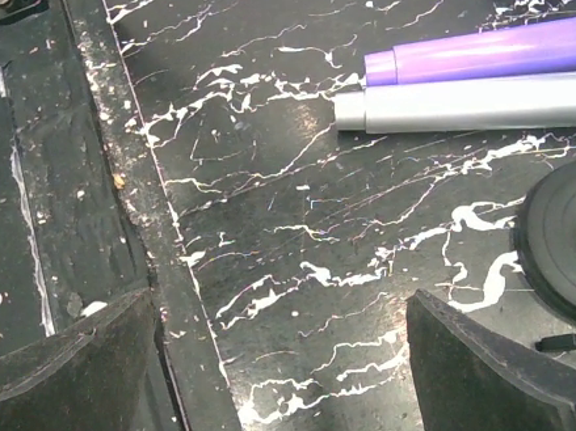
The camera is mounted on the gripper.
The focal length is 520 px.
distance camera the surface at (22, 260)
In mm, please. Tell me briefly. Depth: 357mm.
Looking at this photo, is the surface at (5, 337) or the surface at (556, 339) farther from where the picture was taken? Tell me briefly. Looks like the surface at (5, 337).
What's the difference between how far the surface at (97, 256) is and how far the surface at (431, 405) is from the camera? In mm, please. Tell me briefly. Something like 232mm.
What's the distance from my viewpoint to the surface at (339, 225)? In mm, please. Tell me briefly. Roughly 339mm from the viewpoint.
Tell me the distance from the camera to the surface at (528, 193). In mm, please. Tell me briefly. Estimated at 333mm.
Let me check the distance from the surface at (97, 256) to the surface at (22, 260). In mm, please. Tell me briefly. ~54mm
